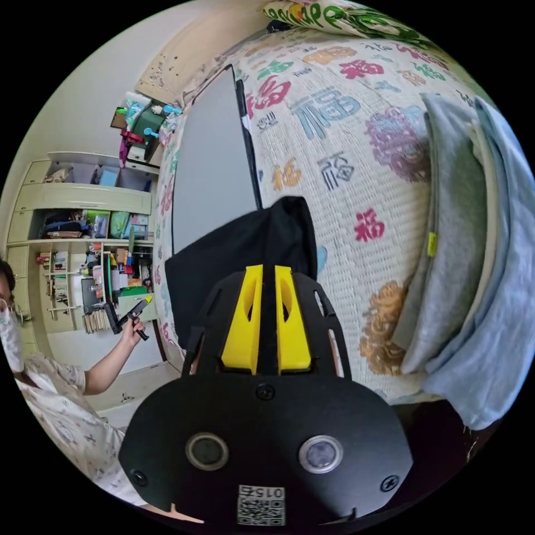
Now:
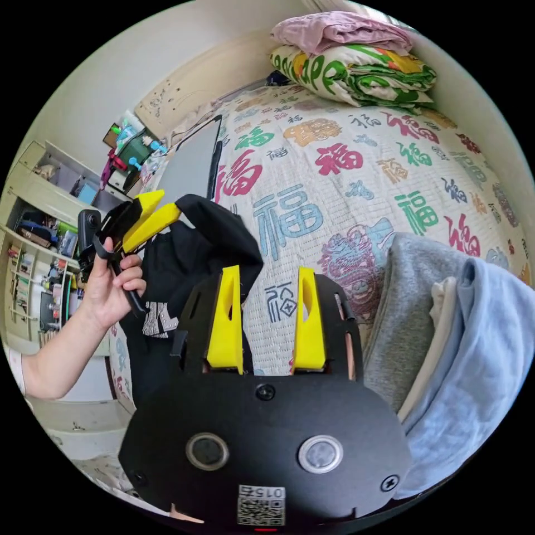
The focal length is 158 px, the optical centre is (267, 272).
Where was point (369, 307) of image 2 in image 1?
[422, 166]
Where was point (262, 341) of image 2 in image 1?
[322, 213]
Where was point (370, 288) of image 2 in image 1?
[418, 151]
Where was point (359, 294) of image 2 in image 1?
[410, 155]
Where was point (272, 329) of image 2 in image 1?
[331, 197]
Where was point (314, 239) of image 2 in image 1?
[356, 119]
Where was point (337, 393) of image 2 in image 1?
on the gripper
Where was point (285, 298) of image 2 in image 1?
[339, 166]
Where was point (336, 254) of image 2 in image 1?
[380, 126]
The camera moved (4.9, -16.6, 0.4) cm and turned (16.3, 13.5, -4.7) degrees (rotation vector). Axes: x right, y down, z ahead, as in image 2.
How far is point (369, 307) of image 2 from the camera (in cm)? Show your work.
Match in image 1: (422, 166)
Lens distortion: too large to triangulate
Estimated depth ~ 24.9 cm
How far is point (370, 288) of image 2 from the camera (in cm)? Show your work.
Match in image 1: (418, 151)
Lens distortion: too large to triangulate
Estimated depth ~ 25.5 cm
